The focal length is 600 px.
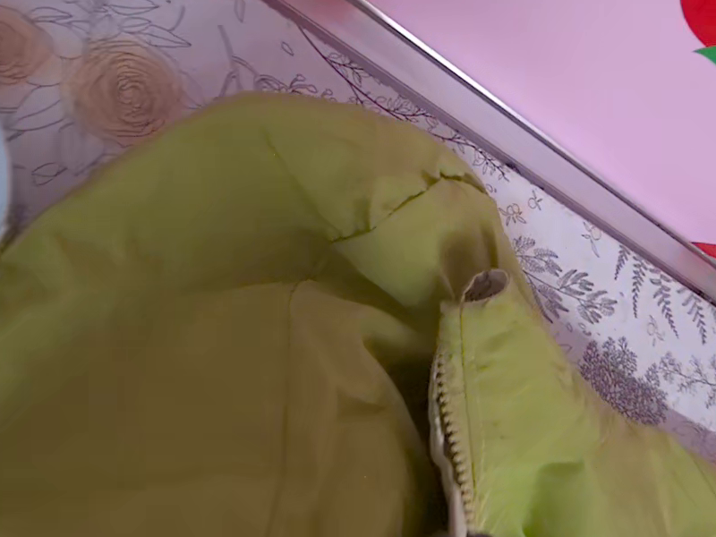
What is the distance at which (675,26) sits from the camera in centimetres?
24.1

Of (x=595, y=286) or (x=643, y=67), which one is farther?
(x=595, y=286)

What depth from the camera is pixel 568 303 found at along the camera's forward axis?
33.6 cm

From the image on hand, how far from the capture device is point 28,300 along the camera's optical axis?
0.213 m

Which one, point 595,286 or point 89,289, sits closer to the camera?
point 89,289

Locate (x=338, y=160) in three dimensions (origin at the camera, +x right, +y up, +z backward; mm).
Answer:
(-5, 39, -231)

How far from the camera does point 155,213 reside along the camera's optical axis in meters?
0.226

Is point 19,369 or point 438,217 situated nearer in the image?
point 19,369

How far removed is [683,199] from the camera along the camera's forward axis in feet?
1.183

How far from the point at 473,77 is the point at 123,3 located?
176 mm

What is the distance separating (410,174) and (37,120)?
0.134 metres

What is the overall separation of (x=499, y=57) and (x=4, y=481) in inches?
10.33

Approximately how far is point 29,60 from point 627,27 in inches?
9.52

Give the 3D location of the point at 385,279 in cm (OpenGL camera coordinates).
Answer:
(1.3, -0.4, -24.5)

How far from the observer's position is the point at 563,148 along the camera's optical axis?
1.176 ft

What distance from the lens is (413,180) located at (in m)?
0.236

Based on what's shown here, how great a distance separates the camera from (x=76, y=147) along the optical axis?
0.241 metres

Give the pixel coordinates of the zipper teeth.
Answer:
(447,433)
